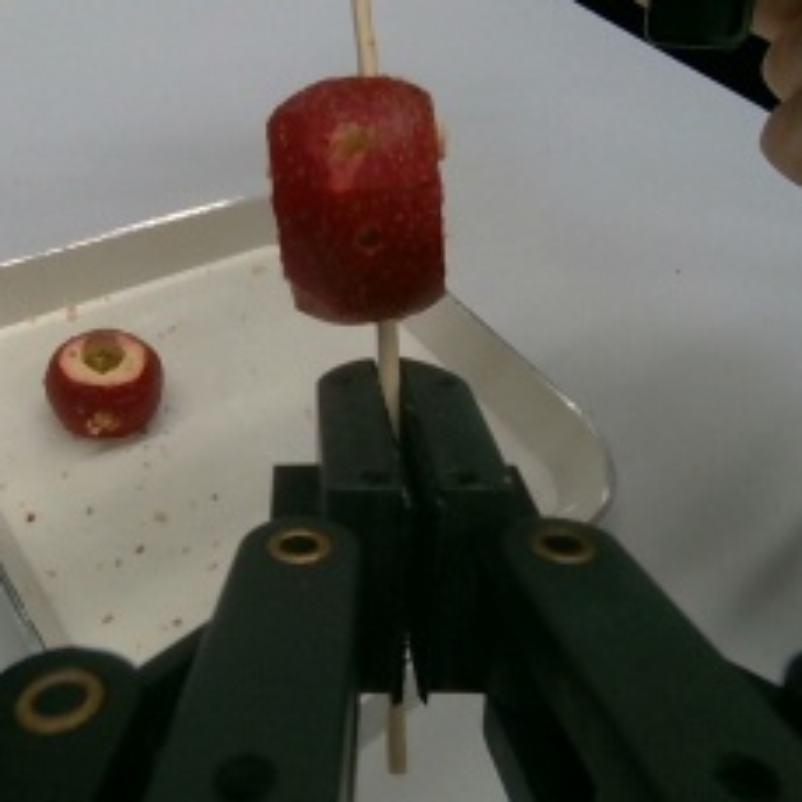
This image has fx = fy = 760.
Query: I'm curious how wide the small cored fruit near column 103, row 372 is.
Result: 28 mm
